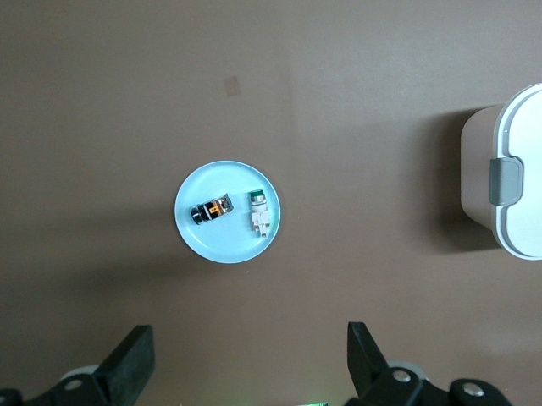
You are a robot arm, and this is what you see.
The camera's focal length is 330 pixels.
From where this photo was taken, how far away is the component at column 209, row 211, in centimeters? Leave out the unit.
55.5
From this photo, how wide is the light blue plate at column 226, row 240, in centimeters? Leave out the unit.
18.5
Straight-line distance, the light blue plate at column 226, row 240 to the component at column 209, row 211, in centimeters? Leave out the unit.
7.4
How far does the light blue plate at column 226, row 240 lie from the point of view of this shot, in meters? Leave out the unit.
0.599
